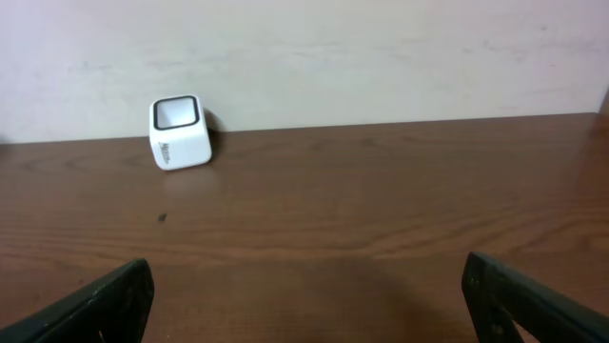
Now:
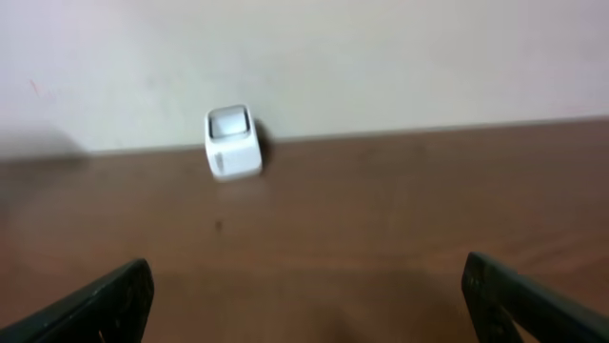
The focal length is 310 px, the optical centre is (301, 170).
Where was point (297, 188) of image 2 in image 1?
[248, 179]
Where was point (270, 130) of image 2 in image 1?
[220, 121]
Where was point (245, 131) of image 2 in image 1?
[194, 123]
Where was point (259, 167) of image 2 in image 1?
[208, 158]
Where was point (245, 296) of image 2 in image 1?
[189, 289]
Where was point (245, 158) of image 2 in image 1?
[194, 149]
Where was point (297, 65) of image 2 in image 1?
[249, 54]
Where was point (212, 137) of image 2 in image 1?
[157, 128]
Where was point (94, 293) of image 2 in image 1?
on the gripper
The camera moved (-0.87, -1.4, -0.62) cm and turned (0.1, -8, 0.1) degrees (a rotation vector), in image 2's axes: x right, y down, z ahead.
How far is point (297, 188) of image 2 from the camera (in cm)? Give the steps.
In image 1: (248, 179)
Lens distortion: small
With the camera's turn undone = (248, 179) rotated by (-0.1, 8, -0.1) degrees = (292, 179)
Disparity in y = 179 - 188 = -9 px, too small to triangulate
Estimated depth ~ 48.3 cm
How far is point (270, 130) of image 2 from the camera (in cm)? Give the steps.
In image 1: (220, 121)
Lens distortion: small
With the camera's turn undone = (220, 121) rotated by (-0.1, 8, -0.1) degrees = (265, 123)
Disparity in y = 123 - 130 = -7 px, too small to triangulate
Estimated depth ~ 63.6 cm
